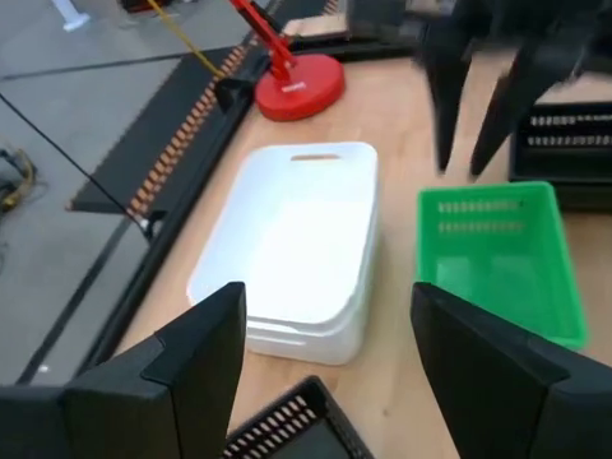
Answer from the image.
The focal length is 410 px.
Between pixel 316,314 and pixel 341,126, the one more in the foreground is pixel 316,314.
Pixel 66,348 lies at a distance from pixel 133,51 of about 8.4 ft.
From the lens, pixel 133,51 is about 10.7 ft away.
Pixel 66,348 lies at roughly 5.2 ft from the camera.
